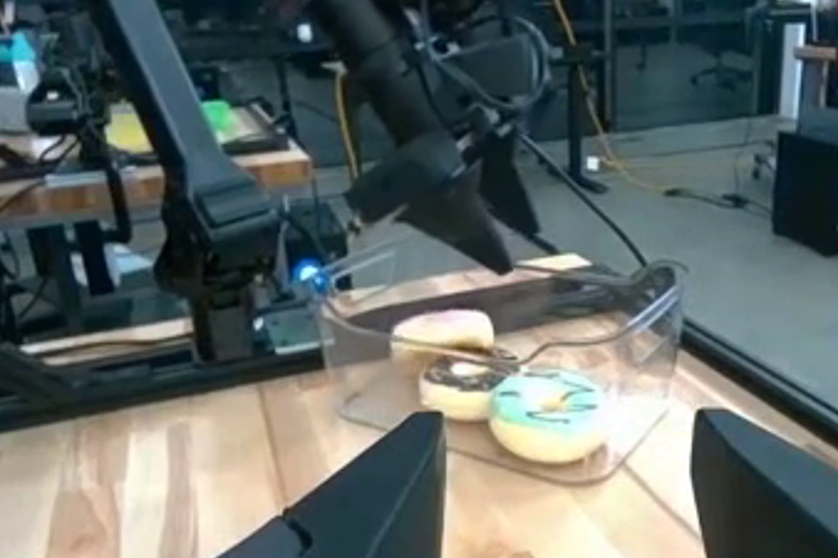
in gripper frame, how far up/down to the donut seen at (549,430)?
down: 20.0 cm
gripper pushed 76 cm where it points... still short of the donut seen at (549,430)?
nope
